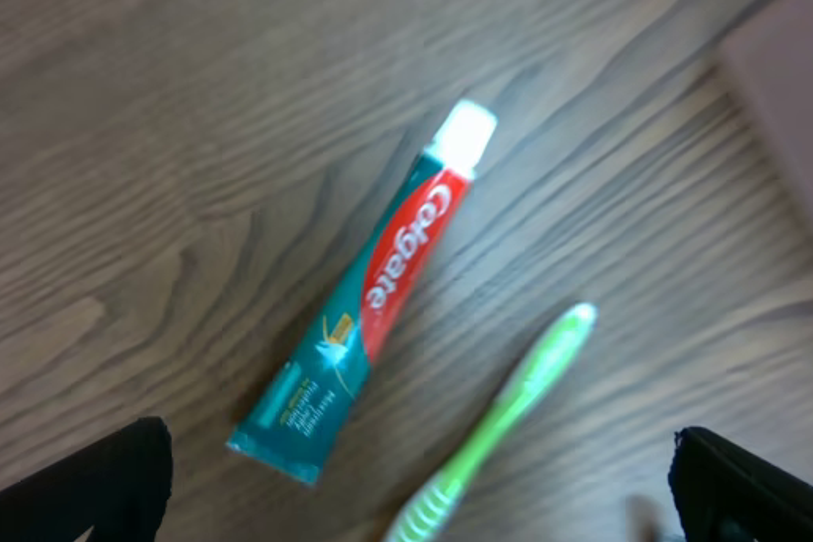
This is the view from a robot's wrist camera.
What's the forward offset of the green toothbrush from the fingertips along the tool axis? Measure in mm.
about 54 millimetres
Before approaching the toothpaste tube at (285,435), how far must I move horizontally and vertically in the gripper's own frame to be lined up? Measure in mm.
left by 50 millimetres; down by 64 millimetres
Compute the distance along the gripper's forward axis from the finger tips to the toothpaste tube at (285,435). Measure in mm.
about 66 millimetres
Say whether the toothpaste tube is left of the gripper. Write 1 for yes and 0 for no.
1
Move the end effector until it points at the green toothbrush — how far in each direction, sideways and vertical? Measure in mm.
left by 1 millimetre, down by 92 millimetres
